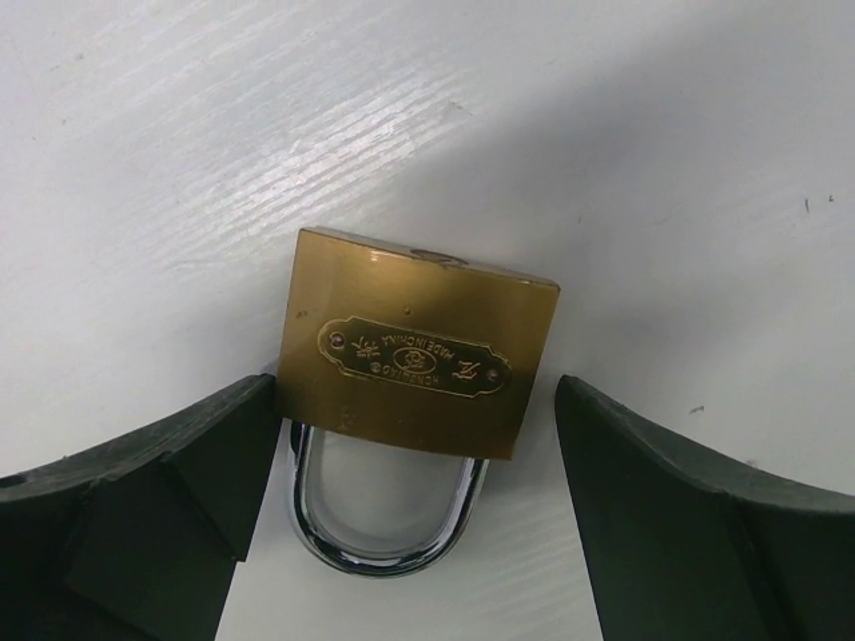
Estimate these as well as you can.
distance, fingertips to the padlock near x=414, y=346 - 2.1 centimetres
